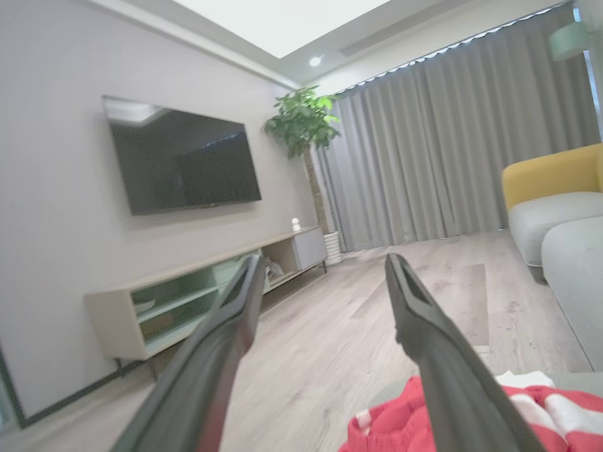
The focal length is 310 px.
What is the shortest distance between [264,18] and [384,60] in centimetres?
152.3

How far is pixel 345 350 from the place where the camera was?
4.564 feet

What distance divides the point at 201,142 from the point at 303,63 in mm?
1909

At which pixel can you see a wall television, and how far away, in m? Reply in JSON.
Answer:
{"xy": [184, 160], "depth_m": 2.276}

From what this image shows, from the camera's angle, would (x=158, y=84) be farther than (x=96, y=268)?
Yes

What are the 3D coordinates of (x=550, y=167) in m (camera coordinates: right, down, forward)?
(1.939, -0.458, 2.240)

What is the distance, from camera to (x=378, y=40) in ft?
11.345

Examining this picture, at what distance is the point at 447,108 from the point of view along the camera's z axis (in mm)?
3316

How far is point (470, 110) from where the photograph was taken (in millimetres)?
3196

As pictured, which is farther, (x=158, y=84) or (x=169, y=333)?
(x=158, y=84)

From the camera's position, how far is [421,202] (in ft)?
11.655

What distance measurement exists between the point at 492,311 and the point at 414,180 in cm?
243.2

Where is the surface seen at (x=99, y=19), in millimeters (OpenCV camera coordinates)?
(-1307, -1340, 2064)

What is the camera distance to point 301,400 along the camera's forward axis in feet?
3.610

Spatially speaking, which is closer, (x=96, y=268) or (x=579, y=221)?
(x=579, y=221)

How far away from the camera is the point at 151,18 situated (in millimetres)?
2384

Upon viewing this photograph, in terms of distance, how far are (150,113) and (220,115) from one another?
773mm

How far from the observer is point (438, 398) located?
6.4 centimetres
